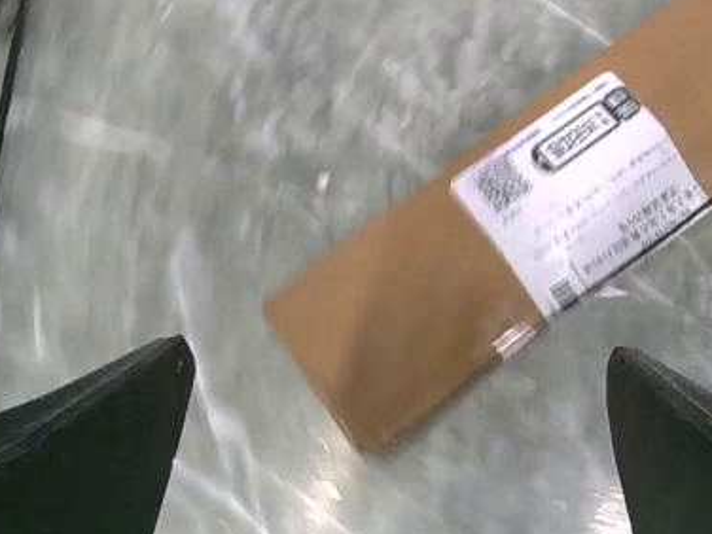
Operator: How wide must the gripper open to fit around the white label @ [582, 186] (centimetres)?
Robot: Roughly 7.5 cm.
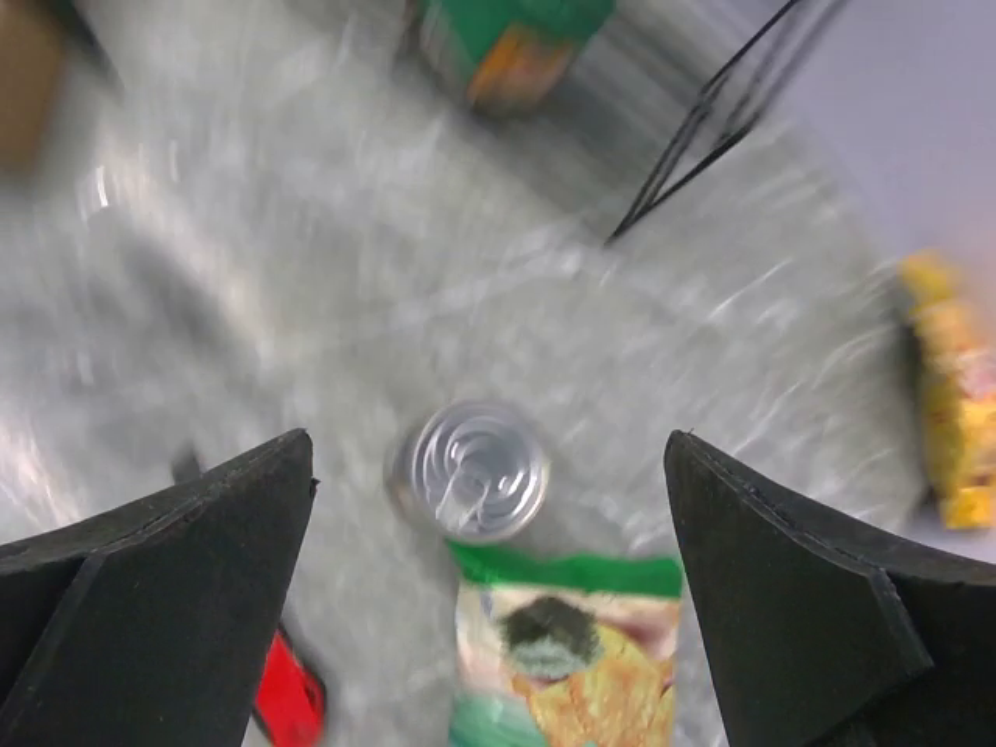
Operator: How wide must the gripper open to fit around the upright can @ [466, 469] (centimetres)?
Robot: Roughly 7.2 cm.
